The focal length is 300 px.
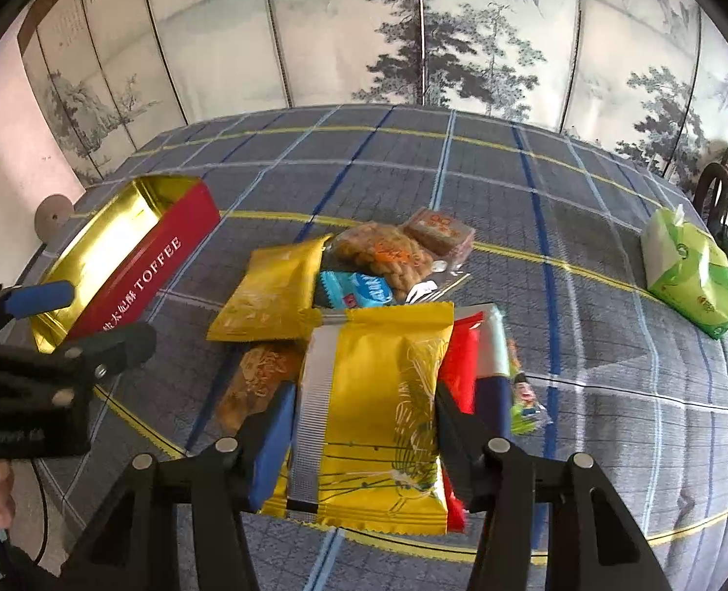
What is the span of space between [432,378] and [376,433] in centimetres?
2.8

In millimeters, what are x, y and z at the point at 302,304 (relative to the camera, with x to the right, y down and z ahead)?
(-35, 5, 168)

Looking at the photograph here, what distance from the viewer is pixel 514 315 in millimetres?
189

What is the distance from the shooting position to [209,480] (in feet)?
0.179

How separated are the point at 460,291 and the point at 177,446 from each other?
220 millimetres

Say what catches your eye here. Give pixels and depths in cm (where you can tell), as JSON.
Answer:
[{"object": "gold packet", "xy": [372, 409], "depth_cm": 9.9}, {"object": "small wrapped candy", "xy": [526, 399], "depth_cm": 13.8}, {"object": "red packet", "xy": [460, 360], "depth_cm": 13.6}, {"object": "painted folding screen", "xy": [416, 44]}]

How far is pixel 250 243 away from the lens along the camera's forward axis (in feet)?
0.830

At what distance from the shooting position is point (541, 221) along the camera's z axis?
0.809 feet

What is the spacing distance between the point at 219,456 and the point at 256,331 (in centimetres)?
10.7

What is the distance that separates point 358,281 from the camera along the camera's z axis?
0.177 metres

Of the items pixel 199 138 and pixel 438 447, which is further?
pixel 199 138

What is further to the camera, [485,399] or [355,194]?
[355,194]

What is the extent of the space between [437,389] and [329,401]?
0.127 feet

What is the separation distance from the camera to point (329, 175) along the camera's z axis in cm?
31.1

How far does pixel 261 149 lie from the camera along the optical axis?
1.260 ft

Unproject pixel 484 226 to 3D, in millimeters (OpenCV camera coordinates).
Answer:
(107, -62, 245)

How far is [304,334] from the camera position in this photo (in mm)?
129
